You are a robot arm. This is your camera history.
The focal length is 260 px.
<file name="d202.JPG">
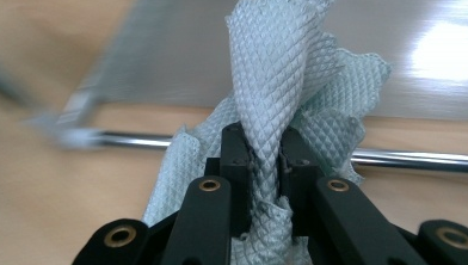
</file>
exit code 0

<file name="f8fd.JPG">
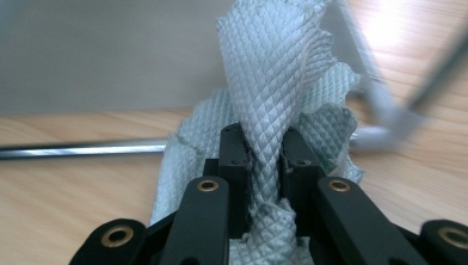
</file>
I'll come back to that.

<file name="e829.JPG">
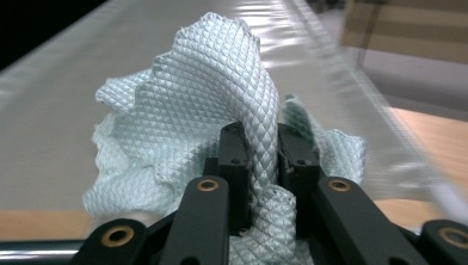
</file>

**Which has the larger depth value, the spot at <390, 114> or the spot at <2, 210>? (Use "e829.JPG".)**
The spot at <390, 114>.

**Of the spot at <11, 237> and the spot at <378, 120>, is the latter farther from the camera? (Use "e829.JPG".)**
Yes.

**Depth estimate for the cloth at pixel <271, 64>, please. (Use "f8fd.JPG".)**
~3 in.

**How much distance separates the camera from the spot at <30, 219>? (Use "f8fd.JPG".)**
~4 in.

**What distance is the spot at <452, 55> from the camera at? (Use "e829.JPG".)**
~51 in.

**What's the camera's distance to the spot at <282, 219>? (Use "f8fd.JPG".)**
~3 in.

